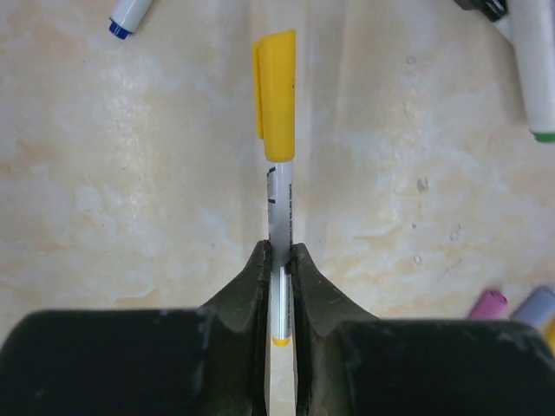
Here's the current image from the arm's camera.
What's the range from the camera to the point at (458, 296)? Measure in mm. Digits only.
210
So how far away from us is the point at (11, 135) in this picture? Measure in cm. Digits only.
16.3
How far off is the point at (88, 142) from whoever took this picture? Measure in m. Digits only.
0.164
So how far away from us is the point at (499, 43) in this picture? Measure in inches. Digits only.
5.7
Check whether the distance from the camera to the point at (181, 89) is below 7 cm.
No
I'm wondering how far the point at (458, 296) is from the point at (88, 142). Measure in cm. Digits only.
22.7
